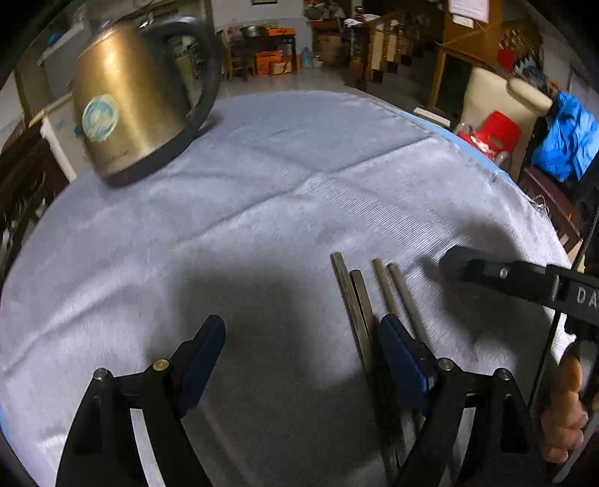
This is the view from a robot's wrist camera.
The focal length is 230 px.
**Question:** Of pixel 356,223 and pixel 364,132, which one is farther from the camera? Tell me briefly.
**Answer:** Between pixel 364,132 and pixel 356,223, the greater distance from the camera belongs to pixel 364,132.

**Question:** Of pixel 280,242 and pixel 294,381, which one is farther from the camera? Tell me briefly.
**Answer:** Between pixel 294,381 and pixel 280,242, the greater distance from the camera belongs to pixel 280,242.

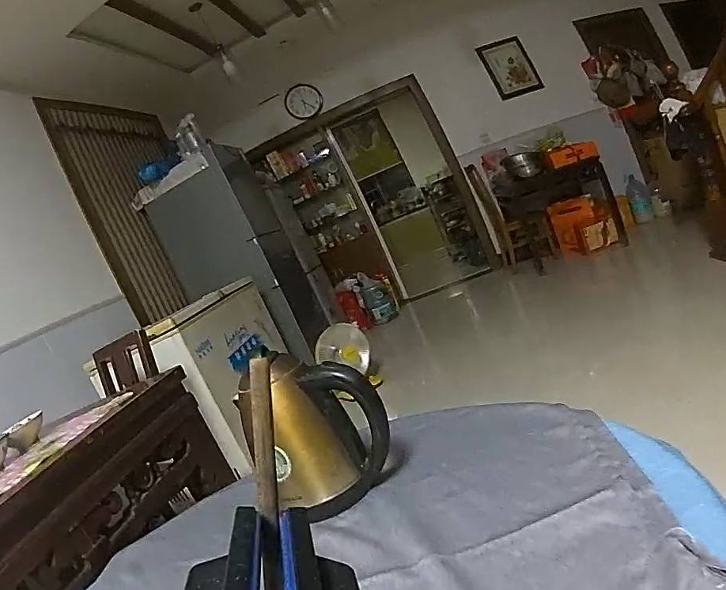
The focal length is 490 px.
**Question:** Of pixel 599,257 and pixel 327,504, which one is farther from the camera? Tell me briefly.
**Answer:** Between pixel 327,504 and pixel 599,257, the greater distance from the camera belongs to pixel 599,257.

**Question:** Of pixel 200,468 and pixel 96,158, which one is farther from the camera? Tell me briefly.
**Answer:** Between pixel 96,158 and pixel 200,468, the greater distance from the camera belongs to pixel 96,158.

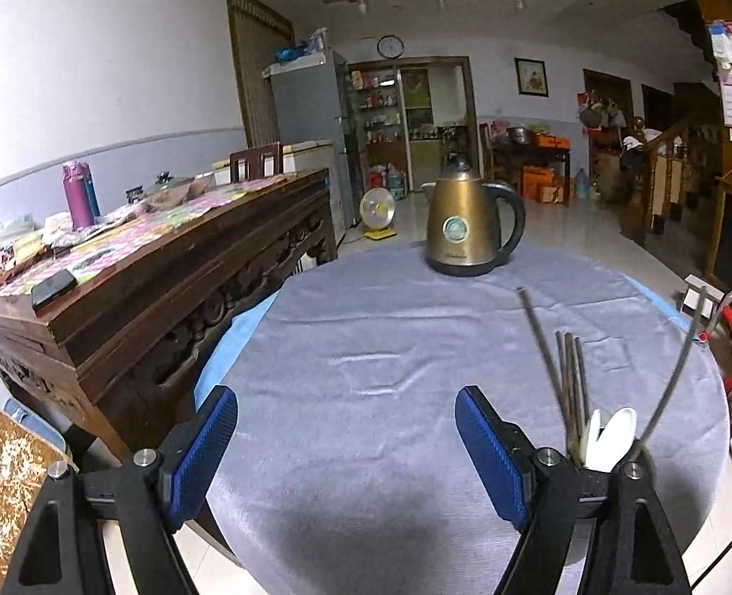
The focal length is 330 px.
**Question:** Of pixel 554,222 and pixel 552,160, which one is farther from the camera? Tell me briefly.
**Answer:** Between pixel 552,160 and pixel 554,222, the greater distance from the camera belongs to pixel 552,160.

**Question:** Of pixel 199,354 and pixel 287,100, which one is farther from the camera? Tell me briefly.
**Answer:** Between pixel 287,100 and pixel 199,354, the greater distance from the camera belongs to pixel 287,100.

